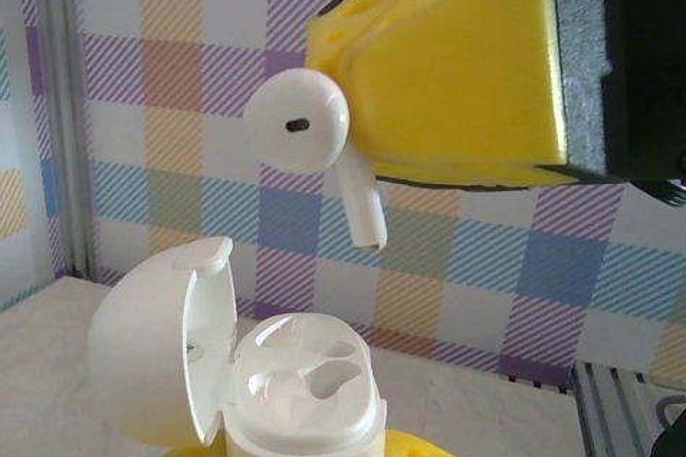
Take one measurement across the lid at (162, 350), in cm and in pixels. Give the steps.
Physical size ~ 2.6 cm
Endpoints: (162, 252), (162, 444)
Size in the image = 444 - 252 = 192 px
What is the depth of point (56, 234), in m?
0.854
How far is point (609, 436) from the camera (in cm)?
58.7
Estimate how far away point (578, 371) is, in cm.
69.9
